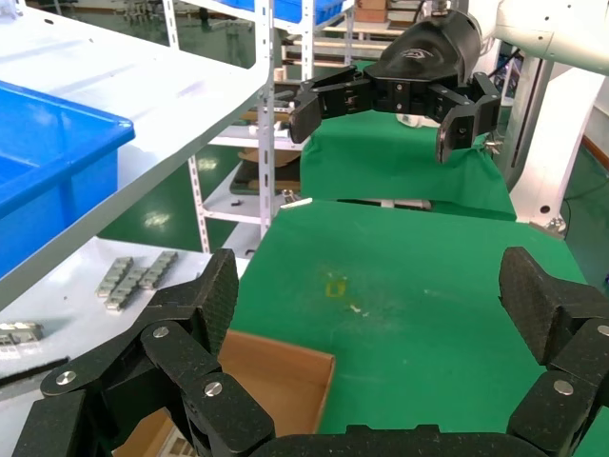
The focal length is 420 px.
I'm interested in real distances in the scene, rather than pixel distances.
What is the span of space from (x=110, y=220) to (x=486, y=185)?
1.229 metres

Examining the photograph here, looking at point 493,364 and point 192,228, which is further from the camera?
point 192,228

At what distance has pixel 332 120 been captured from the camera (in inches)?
56.56

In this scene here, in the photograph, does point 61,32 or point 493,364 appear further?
point 61,32

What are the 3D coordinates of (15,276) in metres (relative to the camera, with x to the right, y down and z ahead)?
(-0.195, 0.033, 0.295)

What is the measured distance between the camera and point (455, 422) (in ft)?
1.609

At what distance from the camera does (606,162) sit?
3061 mm

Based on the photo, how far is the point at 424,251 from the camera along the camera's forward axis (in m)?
0.779

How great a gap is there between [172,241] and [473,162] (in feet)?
5.076

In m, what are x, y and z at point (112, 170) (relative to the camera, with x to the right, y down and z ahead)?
(-0.165, -0.050, 0.374)

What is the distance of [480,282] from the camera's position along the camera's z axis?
0.704 m

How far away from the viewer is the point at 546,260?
75.2cm

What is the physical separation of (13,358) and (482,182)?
1.290m

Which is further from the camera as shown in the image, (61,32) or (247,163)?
(247,163)

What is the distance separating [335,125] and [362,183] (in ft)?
0.712

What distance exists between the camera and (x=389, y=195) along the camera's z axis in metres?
1.434

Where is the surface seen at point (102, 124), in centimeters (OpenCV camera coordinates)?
(-17.2, -8.9, 36.9)

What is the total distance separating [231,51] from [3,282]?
4.331 meters

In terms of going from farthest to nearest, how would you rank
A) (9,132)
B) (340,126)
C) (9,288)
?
(340,126), (9,132), (9,288)

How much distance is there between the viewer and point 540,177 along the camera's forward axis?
5.866 feet

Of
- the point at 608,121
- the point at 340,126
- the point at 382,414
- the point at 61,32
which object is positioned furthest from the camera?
the point at 608,121

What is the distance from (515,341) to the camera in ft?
1.944

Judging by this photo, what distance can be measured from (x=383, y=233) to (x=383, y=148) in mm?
605
